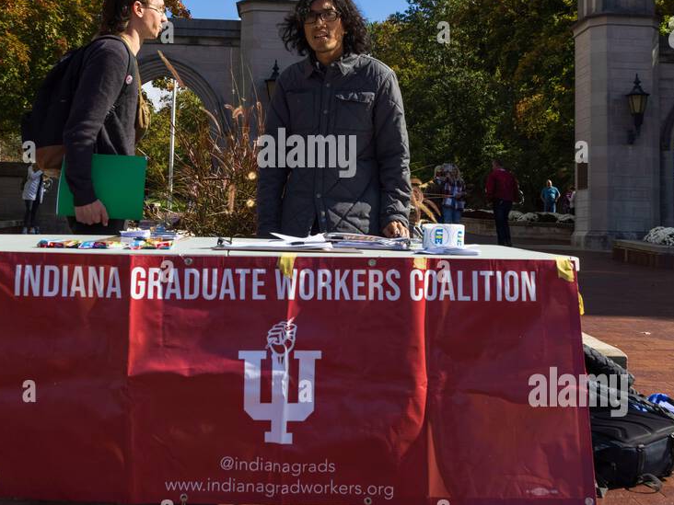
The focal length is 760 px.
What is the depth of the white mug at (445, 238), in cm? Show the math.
Edges: (422, 236), (464, 236)
True size ≈ 16.9 cm
Size in the image = 464 - 422 = 42 px
Depth = focal length · true size / size in the image = 760 · 16.9 / 42 = 305.8 cm
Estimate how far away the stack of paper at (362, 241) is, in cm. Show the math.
Edges: (327, 240), (411, 243)
True size ≈ 34.3 cm
Size in the image = √((411 - 327)² + (243 - 240)²) = 84 px
Depth = focal length · true size / size in the image = 760 · 34.3 / 84 = 310.3 cm
